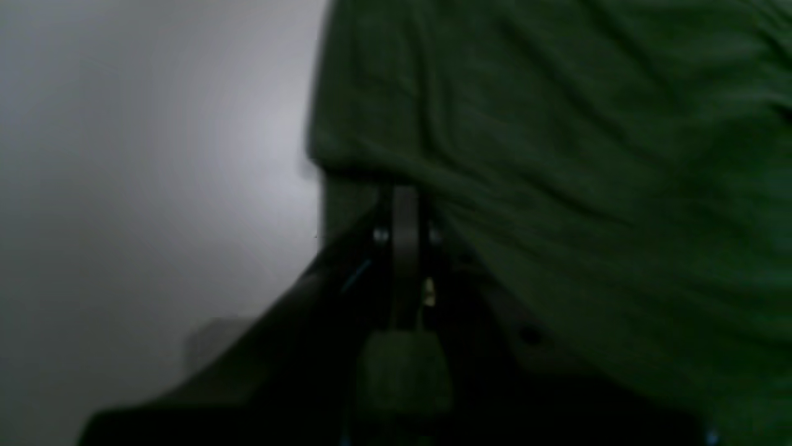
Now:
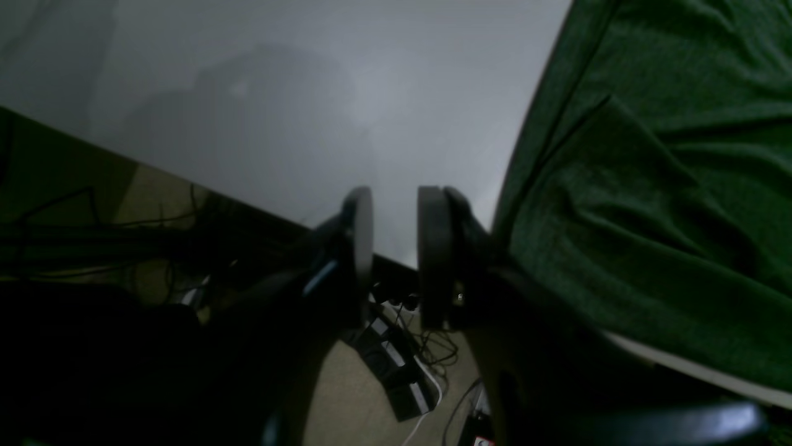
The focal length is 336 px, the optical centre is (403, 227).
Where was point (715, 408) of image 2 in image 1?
on the gripper
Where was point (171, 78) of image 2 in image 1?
out of view
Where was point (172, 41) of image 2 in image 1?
out of view
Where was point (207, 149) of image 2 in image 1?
out of view
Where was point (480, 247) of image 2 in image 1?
on the gripper
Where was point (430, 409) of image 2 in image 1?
out of view
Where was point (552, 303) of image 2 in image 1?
on the gripper
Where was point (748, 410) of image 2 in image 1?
on the gripper
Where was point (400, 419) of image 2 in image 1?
out of view
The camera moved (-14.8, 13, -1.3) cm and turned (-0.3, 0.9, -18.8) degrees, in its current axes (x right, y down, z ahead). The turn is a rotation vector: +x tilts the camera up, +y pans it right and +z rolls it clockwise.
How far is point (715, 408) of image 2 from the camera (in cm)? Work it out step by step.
Match in image 1: it moves with the camera, so can't triangulate
Estimated depth ≈ 4.2 cm
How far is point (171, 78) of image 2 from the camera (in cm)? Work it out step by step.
Match in image 1: out of view, so can't triangulate
Estimated depth ≈ 19.0 cm
